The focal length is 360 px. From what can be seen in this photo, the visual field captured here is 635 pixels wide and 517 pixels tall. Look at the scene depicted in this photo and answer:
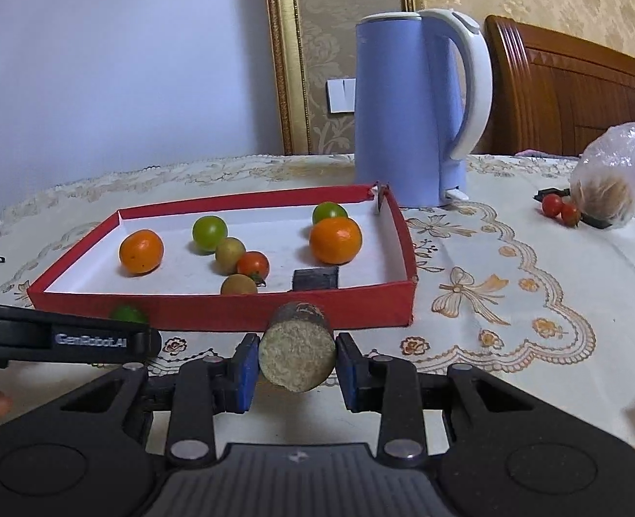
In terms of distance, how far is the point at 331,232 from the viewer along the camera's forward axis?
0.970 feet

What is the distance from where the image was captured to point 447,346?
0.213 metres

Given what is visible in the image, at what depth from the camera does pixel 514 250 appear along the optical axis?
0.308m

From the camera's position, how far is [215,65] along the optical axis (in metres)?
0.889

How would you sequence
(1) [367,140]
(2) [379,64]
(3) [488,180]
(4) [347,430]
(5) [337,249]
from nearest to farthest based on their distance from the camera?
(4) [347,430]
(5) [337,249]
(2) [379,64]
(1) [367,140]
(3) [488,180]

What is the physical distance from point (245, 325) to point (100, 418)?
0.178 metres

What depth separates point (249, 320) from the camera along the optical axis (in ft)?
0.761

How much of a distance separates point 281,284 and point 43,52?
1176 millimetres

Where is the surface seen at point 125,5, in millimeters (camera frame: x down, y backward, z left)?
(-740, -763, 547)

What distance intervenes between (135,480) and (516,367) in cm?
20.9

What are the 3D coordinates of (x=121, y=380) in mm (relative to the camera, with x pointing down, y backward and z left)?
(31, -77, 48)

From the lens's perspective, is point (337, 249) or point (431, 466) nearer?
point (431, 466)

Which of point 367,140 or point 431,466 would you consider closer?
point 431,466

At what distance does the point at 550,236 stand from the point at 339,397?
0.948 feet

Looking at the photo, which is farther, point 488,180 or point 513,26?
point 513,26

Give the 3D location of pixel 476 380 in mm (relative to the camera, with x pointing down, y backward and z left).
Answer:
(30, -81, -40)

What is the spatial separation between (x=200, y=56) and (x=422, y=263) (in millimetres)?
905

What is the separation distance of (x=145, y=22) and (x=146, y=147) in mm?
387

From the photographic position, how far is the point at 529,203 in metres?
0.408

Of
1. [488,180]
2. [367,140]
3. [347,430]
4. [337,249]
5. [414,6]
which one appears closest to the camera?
[347,430]

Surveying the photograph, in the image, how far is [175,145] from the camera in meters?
0.977

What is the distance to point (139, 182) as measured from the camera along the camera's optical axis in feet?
2.117

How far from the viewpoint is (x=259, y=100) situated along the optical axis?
949mm
